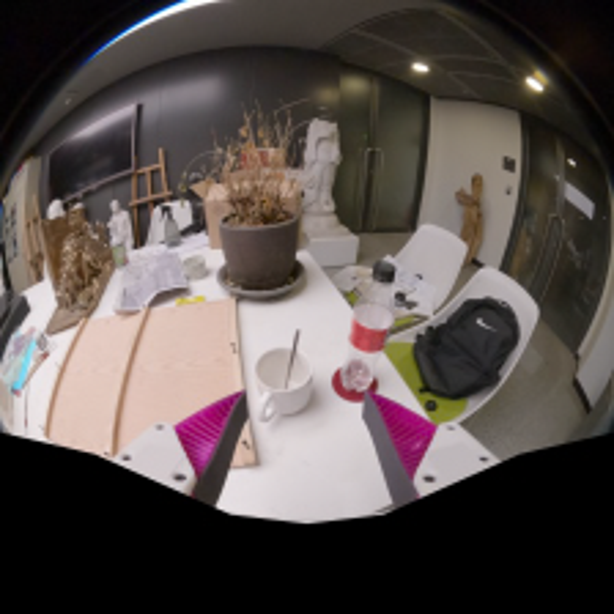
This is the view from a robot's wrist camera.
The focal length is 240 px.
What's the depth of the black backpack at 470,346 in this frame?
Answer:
702mm.
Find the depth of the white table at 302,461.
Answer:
310mm.
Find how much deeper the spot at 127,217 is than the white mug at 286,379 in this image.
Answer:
1381mm.
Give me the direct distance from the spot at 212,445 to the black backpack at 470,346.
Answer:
876mm.
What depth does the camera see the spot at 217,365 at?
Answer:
453mm.
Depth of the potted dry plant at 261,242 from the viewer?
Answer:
570mm.
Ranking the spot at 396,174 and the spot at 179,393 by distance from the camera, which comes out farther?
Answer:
The spot at 396,174.
